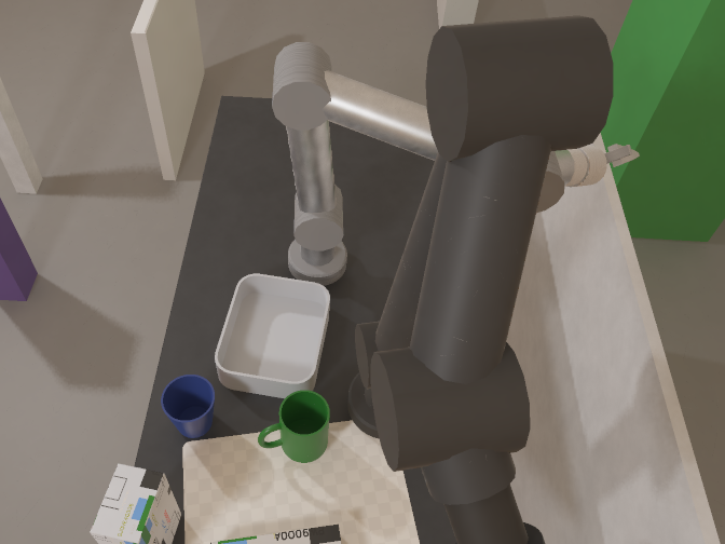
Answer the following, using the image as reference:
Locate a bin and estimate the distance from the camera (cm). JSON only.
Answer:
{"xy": [273, 336], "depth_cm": 119.4}

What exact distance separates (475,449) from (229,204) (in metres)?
0.971

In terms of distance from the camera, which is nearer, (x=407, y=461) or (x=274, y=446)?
(x=407, y=461)

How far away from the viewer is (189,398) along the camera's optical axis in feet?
3.555

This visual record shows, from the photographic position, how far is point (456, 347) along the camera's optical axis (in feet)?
1.663

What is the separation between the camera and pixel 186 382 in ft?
3.462

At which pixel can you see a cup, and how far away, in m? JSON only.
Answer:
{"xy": [189, 405], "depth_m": 1.094}

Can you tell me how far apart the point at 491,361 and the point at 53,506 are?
1.683 m

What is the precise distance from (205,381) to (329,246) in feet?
1.047

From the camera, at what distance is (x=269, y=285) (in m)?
1.228

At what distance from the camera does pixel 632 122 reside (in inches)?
88.48

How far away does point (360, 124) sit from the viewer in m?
0.955

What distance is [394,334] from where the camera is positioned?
2.824 feet

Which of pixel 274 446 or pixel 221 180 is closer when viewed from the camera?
pixel 274 446

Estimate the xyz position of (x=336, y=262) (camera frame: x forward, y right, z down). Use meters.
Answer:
(1.264, -0.049, -0.017)

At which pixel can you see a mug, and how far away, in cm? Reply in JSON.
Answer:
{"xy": [301, 420], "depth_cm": 109.8}

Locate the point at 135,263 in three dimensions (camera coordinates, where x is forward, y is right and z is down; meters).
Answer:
(2.322, -0.784, -0.028)

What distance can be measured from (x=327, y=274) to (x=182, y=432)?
38.1 cm

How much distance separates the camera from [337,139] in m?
1.525

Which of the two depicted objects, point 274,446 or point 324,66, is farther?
point 274,446
